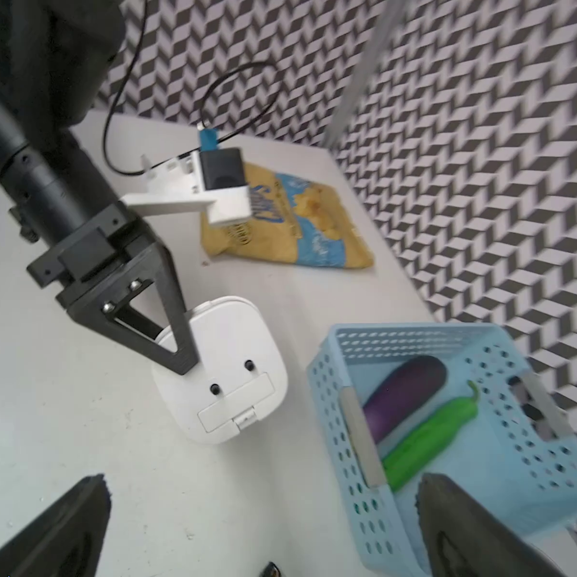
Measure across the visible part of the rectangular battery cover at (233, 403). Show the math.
True span ≈ 4.9 cm
Opposite edges: (201, 422), (271, 381)
Apparent span = sqrt((271 - 201)^2 + (422 - 381)^2) = 81 px
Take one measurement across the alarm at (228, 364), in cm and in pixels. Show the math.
True span ≈ 7.9 cm
Opposite edges: (163, 400), (274, 340)
Apparent span = sqrt((274 - 163)^2 + (400 - 340)^2) = 126 px
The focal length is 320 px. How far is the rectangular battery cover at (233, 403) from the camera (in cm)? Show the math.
Distance from the camera = focal length * true span / apparent span = 320 * 4.9 / 81 = 19.4 cm
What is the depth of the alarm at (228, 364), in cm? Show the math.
Distance from the camera = focal length * true span / apparent span = 320 * 7.9 / 126 = 20.1 cm
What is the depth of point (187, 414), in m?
0.201
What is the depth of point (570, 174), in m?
0.385
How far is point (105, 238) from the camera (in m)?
0.180
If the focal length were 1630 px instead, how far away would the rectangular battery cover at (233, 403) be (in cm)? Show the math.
Distance from the camera = focal length * true span / apparent span = 1630 * 4.9 / 81 = 98.6 cm
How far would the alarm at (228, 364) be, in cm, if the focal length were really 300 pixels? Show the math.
Distance from the camera = focal length * true span / apparent span = 300 * 7.9 / 126 = 18.8 cm
